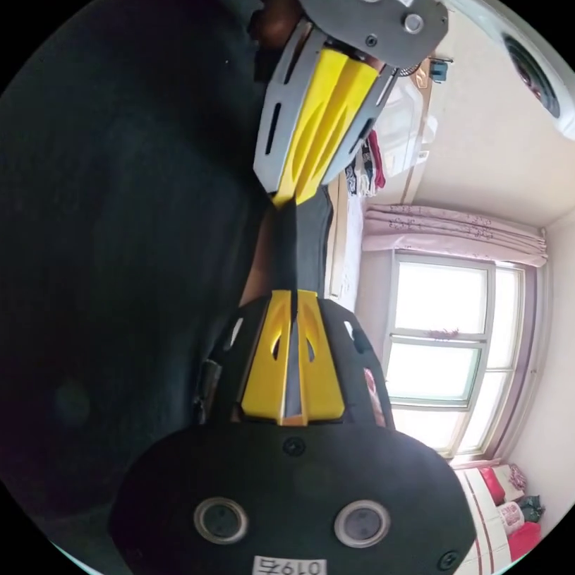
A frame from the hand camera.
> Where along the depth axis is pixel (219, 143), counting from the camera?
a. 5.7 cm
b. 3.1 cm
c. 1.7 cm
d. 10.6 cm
d.
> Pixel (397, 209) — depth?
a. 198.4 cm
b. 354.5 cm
a.
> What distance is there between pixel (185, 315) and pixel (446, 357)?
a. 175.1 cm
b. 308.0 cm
b.
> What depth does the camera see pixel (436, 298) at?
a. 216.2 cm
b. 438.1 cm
a.
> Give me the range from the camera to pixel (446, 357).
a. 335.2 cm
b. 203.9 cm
b.
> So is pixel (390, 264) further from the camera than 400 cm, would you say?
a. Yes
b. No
b.
